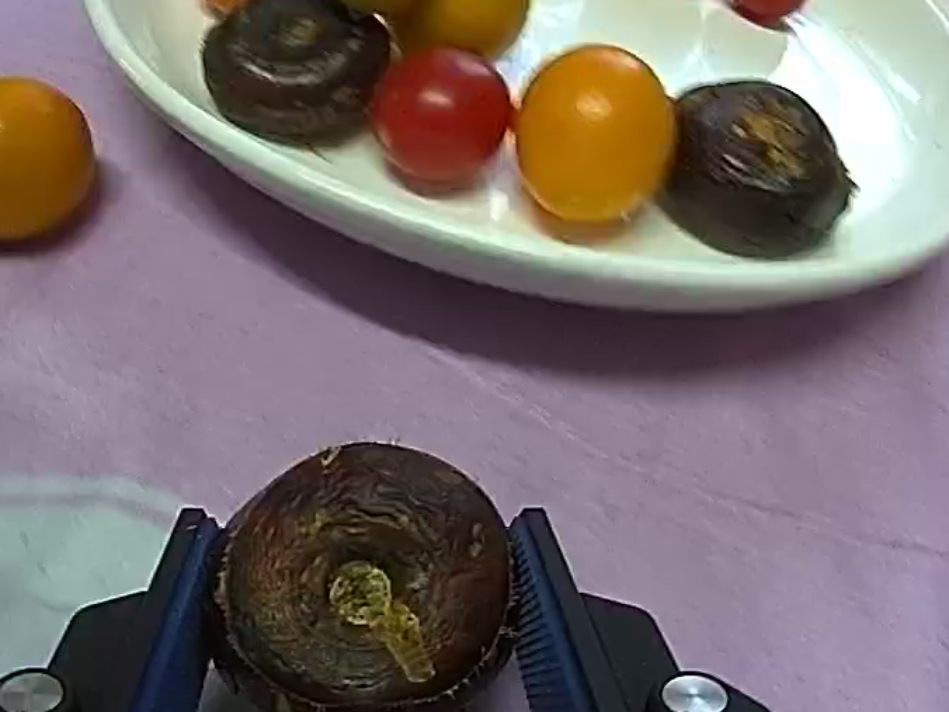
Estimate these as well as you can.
Question: The red tomato @ <442, 101>: how wide? No need to be exact.
Answer: 1 inch.

Question: The white oval plate or the orange fruit @ <6, 159>, which one's closer?
Answer: The orange fruit.

Question: Could you estimate how far the red tomato @ <442, 101> is from the camera? No need to be exact.
Answer: 7 inches.

